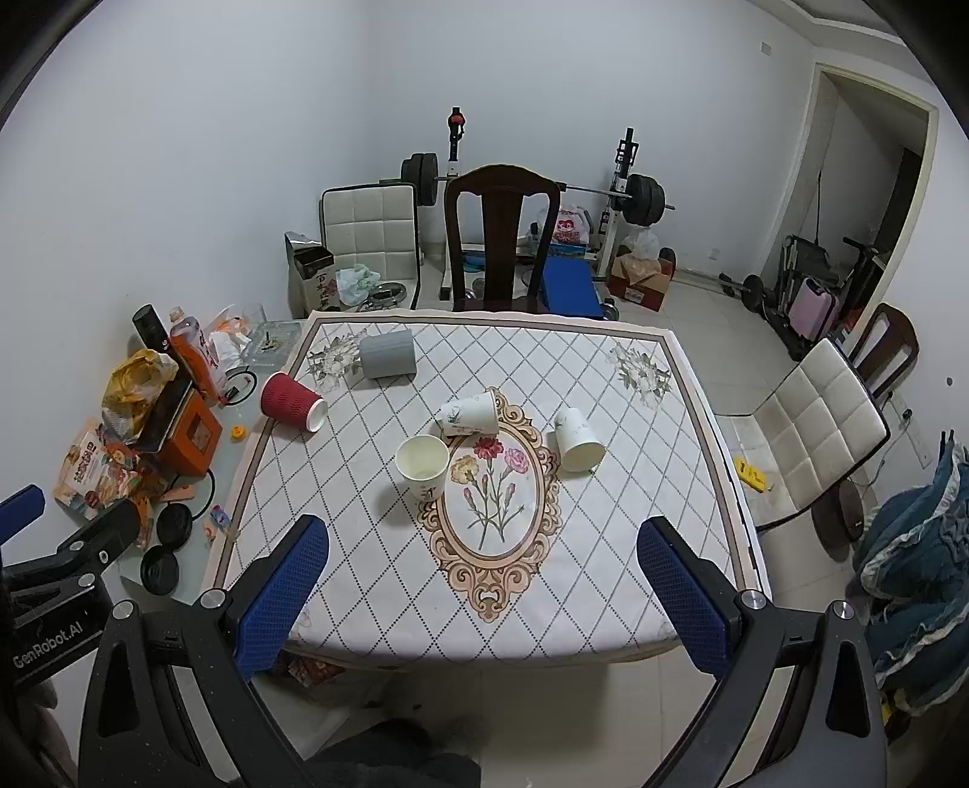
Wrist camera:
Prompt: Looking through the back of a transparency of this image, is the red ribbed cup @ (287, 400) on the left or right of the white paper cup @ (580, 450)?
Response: right

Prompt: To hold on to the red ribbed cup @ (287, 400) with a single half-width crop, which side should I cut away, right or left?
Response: right

